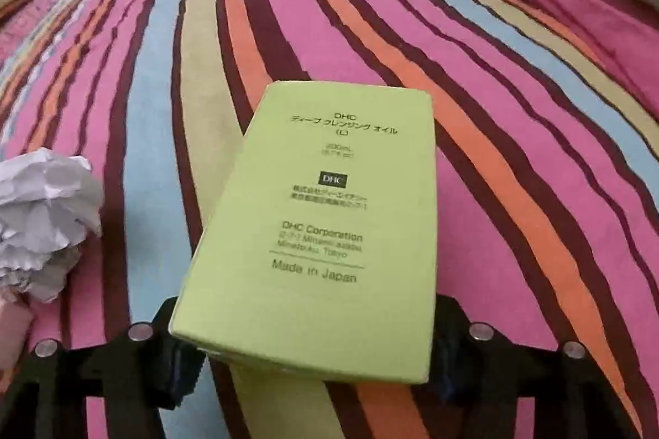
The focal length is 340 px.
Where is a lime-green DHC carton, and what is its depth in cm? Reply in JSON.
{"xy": [327, 226], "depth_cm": 8.2}
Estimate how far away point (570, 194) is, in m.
0.128
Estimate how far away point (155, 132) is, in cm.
18.1
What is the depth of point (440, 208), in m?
0.135
